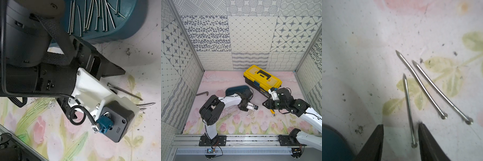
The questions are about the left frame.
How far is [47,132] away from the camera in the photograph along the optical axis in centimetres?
44.3

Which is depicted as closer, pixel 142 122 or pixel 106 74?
pixel 106 74

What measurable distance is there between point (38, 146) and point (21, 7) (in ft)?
1.27

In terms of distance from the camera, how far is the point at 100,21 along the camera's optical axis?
36.0 cm

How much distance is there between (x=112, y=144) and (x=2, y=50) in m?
0.24

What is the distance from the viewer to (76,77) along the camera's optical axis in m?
0.24

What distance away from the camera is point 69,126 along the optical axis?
39.6 cm

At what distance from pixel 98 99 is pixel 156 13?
17.5 cm

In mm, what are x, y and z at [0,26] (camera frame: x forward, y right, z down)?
(160, -67, -42)

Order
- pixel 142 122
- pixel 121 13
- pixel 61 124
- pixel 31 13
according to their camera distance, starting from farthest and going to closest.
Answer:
pixel 61 124, pixel 121 13, pixel 142 122, pixel 31 13

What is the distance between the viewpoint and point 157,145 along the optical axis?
0.865 feet

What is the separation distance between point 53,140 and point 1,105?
0.28 meters

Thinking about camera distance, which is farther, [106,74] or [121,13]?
[121,13]

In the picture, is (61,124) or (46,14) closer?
(46,14)

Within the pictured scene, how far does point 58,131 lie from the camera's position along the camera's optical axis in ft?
1.37

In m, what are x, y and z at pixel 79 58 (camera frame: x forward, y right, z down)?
(0.247, 0.000, -0.027)

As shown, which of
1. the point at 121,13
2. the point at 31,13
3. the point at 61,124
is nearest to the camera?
the point at 31,13

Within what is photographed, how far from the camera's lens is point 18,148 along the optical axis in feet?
1.63

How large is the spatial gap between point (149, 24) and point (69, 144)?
28.0 centimetres

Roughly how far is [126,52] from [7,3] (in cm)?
22.1

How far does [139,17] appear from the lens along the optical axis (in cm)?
27.0

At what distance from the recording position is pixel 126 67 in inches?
12.35

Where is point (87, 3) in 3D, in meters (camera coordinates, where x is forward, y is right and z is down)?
(0.388, 0.018, -0.152)
